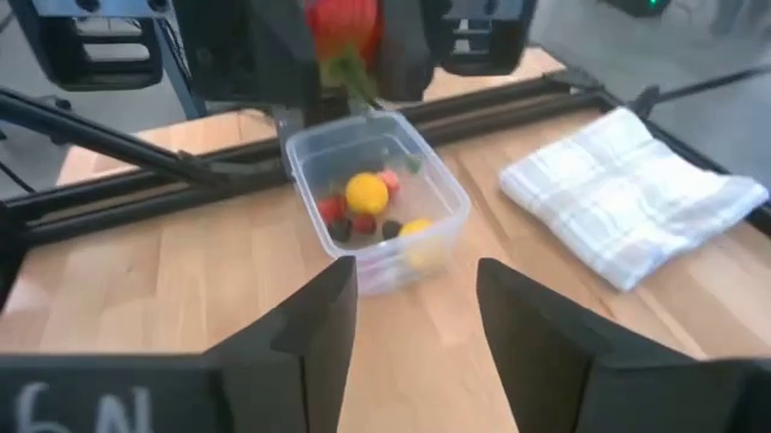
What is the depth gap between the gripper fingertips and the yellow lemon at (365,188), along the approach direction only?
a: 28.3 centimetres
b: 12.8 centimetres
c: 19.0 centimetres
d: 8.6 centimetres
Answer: a
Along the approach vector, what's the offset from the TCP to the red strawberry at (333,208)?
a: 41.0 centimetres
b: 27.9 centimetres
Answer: b
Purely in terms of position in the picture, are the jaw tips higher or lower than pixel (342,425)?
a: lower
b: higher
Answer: b
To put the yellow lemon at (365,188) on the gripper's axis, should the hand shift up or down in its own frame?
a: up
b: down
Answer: b
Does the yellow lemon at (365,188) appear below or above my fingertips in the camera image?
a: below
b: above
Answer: b
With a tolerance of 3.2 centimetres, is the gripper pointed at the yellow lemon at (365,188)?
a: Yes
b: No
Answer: b
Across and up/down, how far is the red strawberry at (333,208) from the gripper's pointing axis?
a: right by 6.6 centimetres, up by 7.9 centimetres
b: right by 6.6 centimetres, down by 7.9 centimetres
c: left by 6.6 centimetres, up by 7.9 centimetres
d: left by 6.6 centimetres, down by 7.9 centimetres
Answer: d
